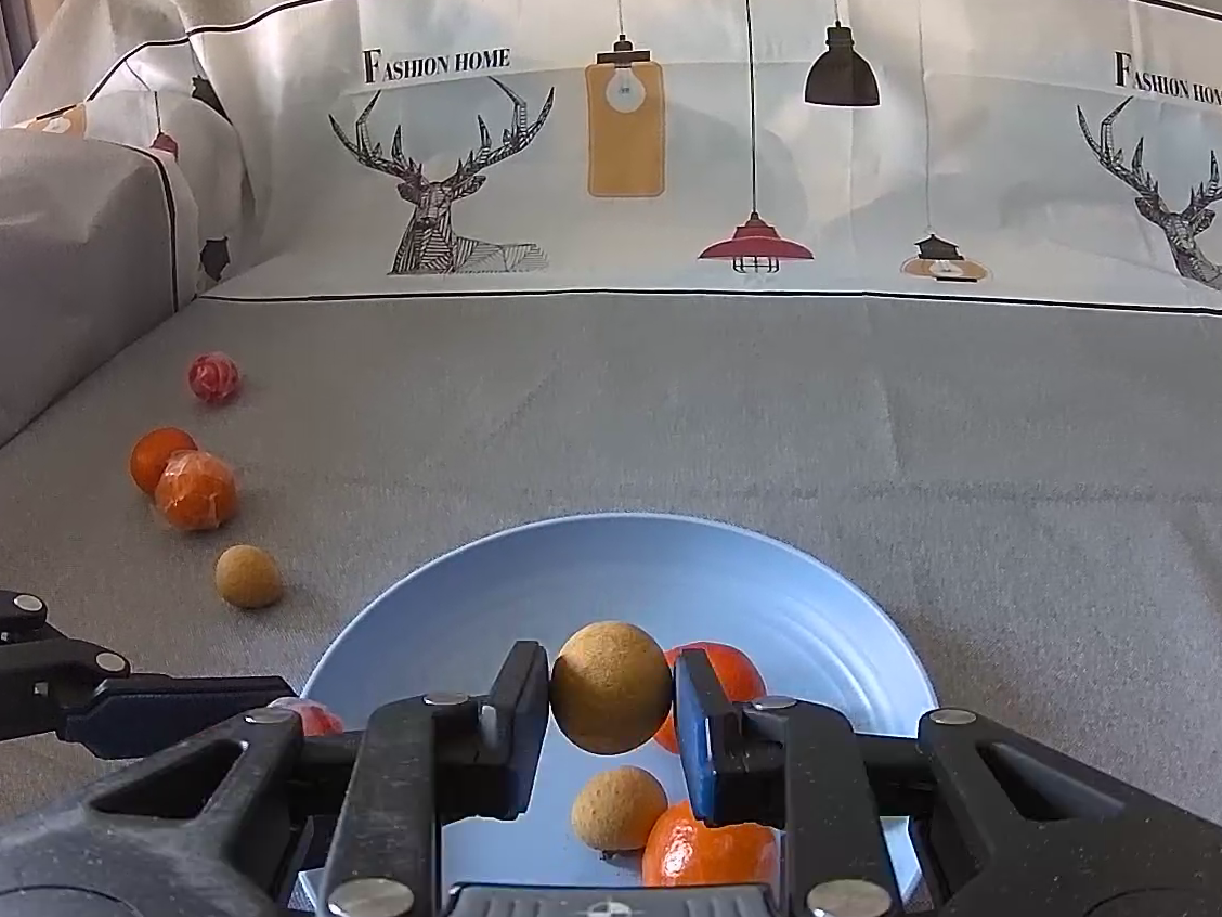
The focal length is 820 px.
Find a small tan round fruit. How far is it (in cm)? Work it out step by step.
Pixel: (610, 688)
Edge pixels: (611, 622), (611, 753)
Apparent span = 753 - 622 = 131 px
True span ≈ 2.2 cm
Depth = focal length * true span / apparent span = 820 * 2.2 / 131 = 13.8 cm
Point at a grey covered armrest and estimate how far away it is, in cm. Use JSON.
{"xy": [38, 254], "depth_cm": 40.2}
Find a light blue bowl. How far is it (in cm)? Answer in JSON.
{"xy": [676, 577], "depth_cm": 29.9}
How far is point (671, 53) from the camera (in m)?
0.558
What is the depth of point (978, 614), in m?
0.284
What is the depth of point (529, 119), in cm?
59.8
